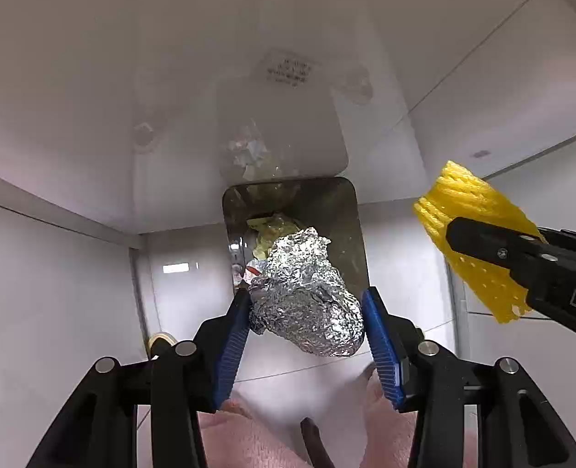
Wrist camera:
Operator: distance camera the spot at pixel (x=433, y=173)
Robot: Around 49.8 cm
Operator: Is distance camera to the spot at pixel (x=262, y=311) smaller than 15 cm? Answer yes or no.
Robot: Yes
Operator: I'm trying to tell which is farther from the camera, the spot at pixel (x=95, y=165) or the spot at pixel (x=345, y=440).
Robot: The spot at pixel (x=345, y=440)
